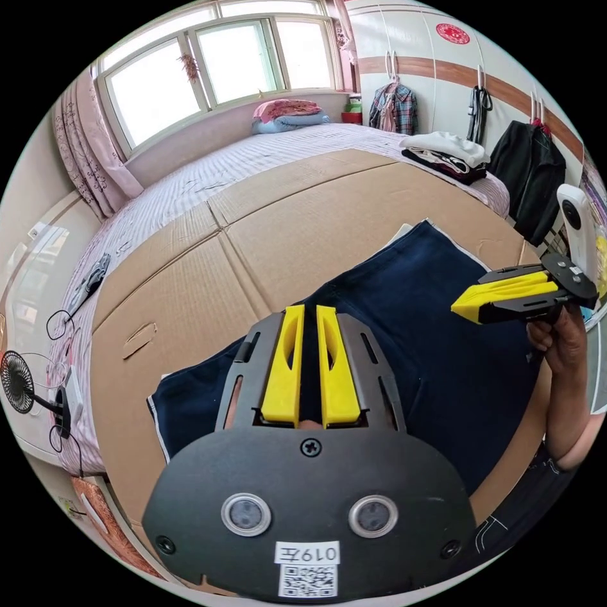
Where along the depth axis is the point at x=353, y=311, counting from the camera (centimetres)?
That's 28.9 cm.
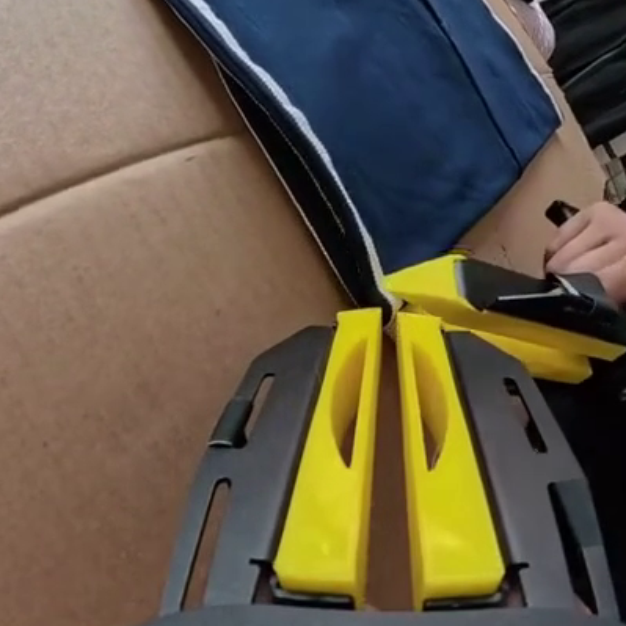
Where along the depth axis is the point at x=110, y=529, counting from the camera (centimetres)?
That's 18.5 cm.
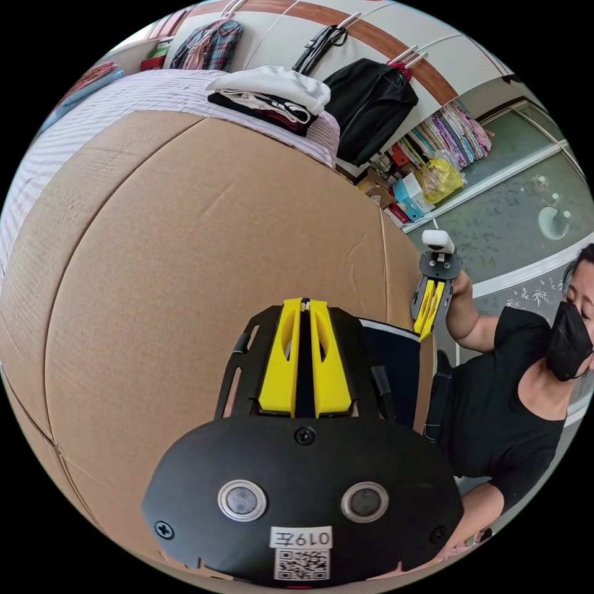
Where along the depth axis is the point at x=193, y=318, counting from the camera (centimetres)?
That's 24.0 cm.
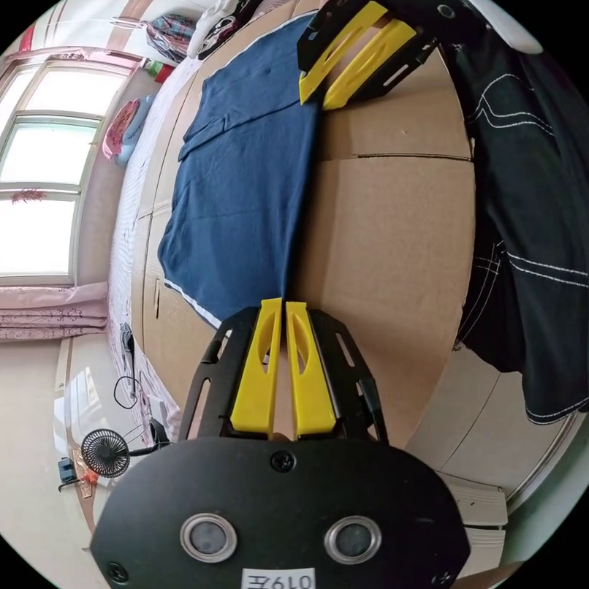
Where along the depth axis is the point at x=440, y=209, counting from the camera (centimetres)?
That's 19.6 cm.
